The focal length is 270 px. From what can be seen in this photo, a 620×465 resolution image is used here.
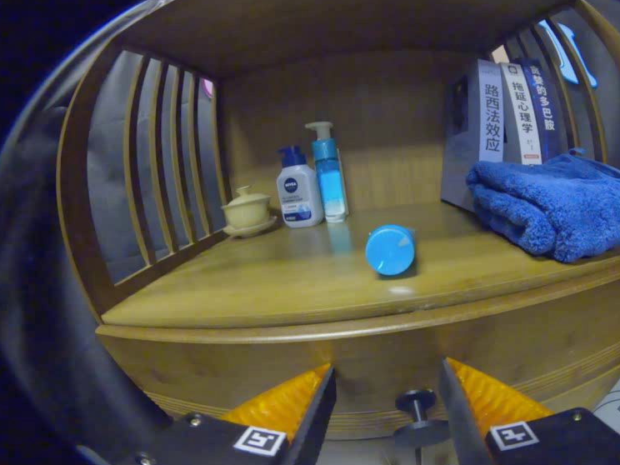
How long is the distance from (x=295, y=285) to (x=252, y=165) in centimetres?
38.0

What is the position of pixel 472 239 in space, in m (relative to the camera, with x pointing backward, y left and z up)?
(-0.210, -0.141, -0.005)

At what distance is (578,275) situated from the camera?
108mm

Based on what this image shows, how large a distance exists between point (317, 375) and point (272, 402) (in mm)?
34

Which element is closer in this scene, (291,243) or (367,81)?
(291,243)

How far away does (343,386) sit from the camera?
0.133 m

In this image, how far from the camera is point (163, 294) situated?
0.736ft

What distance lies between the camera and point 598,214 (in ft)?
0.333

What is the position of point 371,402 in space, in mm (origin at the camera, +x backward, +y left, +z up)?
(-133, -30, -118)

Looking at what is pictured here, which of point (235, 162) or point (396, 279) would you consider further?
point (235, 162)

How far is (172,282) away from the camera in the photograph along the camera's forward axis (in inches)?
10.13

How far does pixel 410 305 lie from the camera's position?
5.25 inches

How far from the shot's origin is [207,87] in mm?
437

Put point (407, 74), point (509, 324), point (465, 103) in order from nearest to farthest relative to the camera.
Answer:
point (509, 324)
point (465, 103)
point (407, 74)

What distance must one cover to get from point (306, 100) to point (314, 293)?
0.438 metres

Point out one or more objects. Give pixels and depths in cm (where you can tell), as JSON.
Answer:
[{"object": "taller clear blue bottle", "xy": [330, 172]}, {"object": "lid", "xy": [244, 196], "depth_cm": 42.7}, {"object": "drawer", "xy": [382, 359], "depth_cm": 12.6}, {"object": "countertop", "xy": [282, 280], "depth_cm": 20.3}]

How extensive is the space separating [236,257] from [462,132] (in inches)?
14.31

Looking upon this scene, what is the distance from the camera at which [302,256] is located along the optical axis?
257mm
